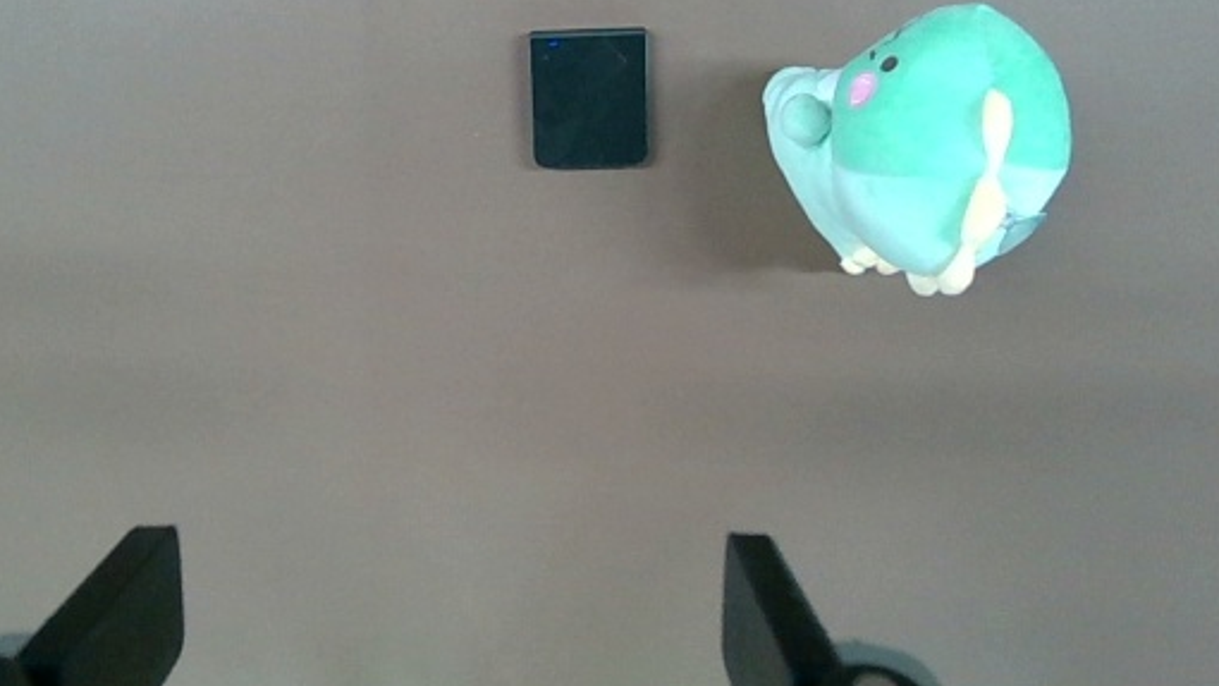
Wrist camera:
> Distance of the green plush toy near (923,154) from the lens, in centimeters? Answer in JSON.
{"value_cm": 40.3}
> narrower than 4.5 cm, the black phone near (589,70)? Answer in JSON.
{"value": false}
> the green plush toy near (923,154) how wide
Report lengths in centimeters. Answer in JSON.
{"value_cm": 11.0}
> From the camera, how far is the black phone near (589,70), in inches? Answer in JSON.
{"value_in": 22.4}
